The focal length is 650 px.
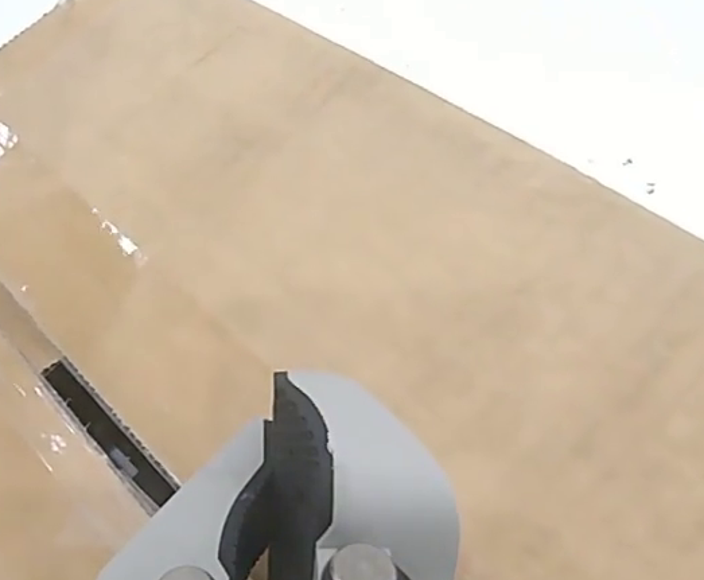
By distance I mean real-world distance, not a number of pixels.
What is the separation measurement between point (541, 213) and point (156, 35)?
0.138 m

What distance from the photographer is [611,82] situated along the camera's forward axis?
1.350 ft

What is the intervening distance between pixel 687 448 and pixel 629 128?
0.302m

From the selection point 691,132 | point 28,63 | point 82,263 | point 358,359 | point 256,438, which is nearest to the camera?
point 256,438

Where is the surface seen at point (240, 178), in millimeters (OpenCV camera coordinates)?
(-32, -28, 178)

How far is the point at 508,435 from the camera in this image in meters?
0.131

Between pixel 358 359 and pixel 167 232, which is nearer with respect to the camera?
pixel 358 359

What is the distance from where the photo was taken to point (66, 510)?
12.5 centimetres

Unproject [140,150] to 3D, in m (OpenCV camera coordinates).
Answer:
(-0.063, -0.039, 0.191)

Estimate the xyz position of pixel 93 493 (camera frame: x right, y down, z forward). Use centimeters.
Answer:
(-5.6, 4.3, 12.7)

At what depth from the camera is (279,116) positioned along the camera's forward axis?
189 mm

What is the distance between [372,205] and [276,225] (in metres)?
0.024

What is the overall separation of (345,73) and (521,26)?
11.53 inches

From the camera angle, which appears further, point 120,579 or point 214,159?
point 214,159

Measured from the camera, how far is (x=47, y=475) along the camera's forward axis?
0.131 metres

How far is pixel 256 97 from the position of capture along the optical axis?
0.195 m

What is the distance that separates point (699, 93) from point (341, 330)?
33.6cm

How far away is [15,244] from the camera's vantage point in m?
0.178

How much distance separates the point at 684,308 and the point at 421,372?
0.056 meters

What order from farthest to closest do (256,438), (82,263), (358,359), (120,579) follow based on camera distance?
(82,263) > (358,359) > (256,438) > (120,579)

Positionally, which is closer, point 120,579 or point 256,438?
point 120,579

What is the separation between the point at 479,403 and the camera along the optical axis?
0.135 meters

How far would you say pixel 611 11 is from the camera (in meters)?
0.444
